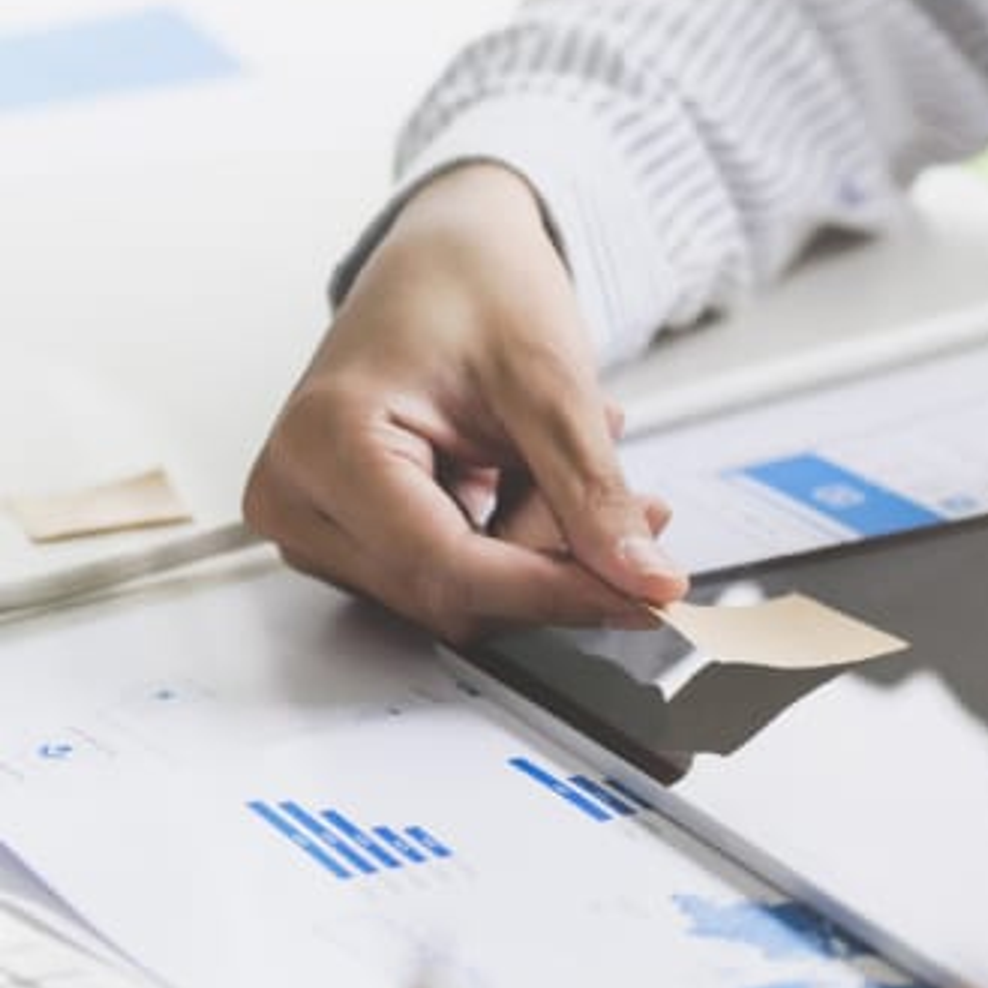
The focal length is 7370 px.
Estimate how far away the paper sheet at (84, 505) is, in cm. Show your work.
Edge pixels: (17, 526), (180, 494)
Actual span ≈ 4.7 cm
Span in the image = √((180 − 17)² + (526 − 494)²) = 166 px
Depth = focal length × actual span ÷ span in the image = 7370 × 4.7 ÷ 166 = 208.7 cm
